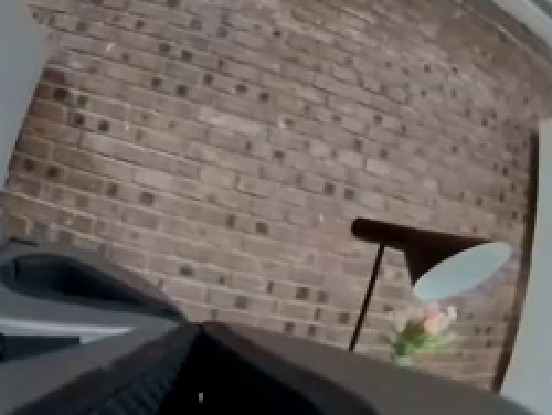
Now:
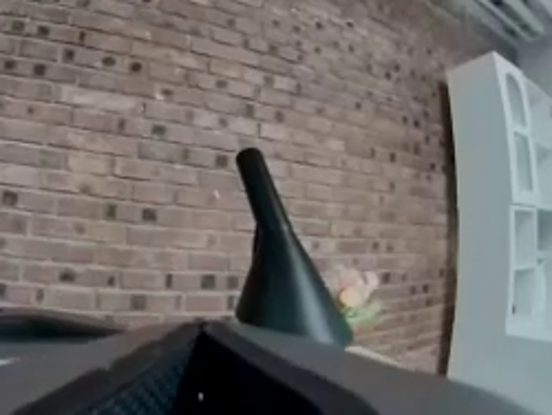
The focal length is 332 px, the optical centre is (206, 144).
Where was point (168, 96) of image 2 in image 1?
[290, 125]
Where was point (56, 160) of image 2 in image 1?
[189, 170]
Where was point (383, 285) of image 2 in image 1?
[456, 321]
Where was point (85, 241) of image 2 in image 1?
[205, 243]
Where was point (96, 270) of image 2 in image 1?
[210, 269]
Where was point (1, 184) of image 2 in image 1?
[140, 185]
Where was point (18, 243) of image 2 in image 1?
[149, 237]
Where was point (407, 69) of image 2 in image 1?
[503, 117]
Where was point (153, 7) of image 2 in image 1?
[282, 42]
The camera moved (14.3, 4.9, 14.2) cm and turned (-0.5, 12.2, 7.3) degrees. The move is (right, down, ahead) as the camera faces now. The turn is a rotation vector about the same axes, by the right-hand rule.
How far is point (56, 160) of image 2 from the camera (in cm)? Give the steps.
In image 1: (189, 170)
Lens distortion: too large to triangulate
Depth ≈ 82.2 cm
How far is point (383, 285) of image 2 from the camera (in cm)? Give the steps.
In image 1: (456, 321)
Lens distortion: too large to triangulate
Depth ≈ 113.4 cm
